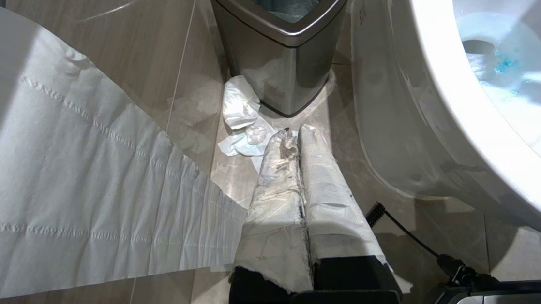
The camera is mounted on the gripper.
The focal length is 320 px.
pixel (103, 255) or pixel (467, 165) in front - pixel (103, 255)
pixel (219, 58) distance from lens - 28.6 in
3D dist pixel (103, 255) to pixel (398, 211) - 26.2 in
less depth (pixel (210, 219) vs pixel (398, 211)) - pixel (210, 219)
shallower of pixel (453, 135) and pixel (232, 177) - pixel (453, 135)
